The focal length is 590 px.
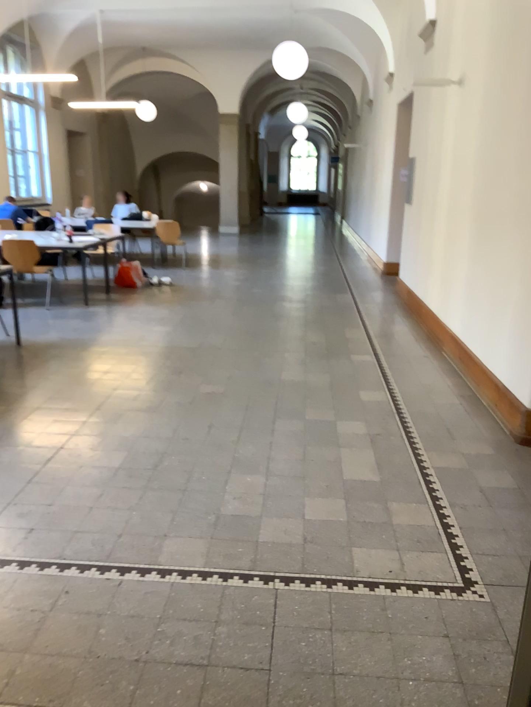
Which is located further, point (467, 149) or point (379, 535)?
point (467, 149)

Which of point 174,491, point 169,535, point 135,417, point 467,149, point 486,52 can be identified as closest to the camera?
point 169,535

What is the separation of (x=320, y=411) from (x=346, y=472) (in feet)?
2.81

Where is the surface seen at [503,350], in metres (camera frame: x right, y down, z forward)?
(1.63, 0.03, 4.04)

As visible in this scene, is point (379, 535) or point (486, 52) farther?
point (486, 52)

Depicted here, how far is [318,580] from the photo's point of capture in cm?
230

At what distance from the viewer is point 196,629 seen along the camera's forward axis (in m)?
2.04

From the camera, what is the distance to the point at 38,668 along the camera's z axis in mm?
1870

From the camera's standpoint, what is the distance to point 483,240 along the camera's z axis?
447cm

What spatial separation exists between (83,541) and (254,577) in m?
0.77

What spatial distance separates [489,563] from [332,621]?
76 centimetres

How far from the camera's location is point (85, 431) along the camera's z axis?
3.62 m

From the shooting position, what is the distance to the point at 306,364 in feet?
16.2

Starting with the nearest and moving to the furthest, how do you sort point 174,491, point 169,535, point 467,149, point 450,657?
point 450,657
point 169,535
point 174,491
point 467,149

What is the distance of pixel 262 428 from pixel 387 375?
1407 millimetres

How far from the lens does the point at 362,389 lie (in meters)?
4.41

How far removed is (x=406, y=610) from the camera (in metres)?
2.15

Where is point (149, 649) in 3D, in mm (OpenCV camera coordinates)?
(-381, 1005, 1955)

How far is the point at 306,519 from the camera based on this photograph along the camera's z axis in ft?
8.97

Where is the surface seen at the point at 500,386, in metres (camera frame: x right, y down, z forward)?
(1.61, 0.28, 4.03)

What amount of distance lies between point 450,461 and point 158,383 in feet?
7.21

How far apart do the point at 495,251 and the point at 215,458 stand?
8.30ft

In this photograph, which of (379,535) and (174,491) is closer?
(379,535)
